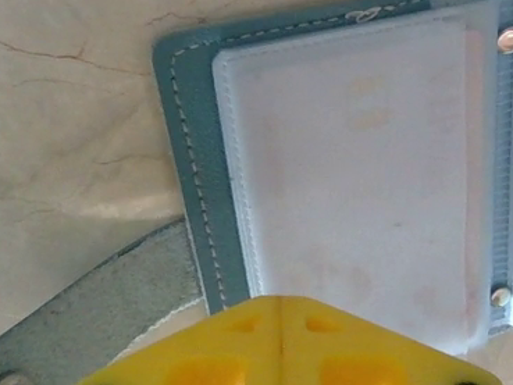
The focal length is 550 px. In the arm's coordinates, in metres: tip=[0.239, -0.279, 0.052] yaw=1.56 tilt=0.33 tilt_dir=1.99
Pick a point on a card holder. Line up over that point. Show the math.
Card holder: at (195, 132)
Going straight down, the gripper lands at: (244, 248)
Gap right in the picture ≈ -0.009 m
Gap up in the picture ≈ 0.026 m
Picture right, in the arm's axes = (cos(yaw), sin(yaw)) = (cos(1.56), sin(1.56)) = (0.011, 1.000)
Picture up, in the arm's axes = (-sin(yaw), cos(yaw)) = (-1.000, 0.011)
Move = gap right × picture right + gap up × picture up = -0.009 × (0.011, 1.000) + 0.026 × (-1.000, 0.011) = (-0.026, -0.009) m
Target = tip + move = (0.239, -0.279) + (-0.026, -0.009) = (0.213, -0.288) m
Length of the move = √((-0.026)² + (-0.009)²) = 0.028 m
Lined up before moving (within 0.02 m)? 0.028 ≥ 0.02, so no
